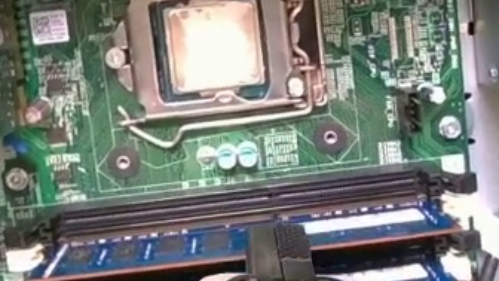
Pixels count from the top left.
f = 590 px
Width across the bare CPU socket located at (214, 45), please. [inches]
My estimate is 1.3 in.
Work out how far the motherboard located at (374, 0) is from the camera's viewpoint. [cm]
About 20.8 cm.
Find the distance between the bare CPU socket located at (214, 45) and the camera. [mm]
Approximately 204 mm.
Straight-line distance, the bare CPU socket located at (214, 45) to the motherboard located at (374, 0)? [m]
Around 0.059 m, point to point.
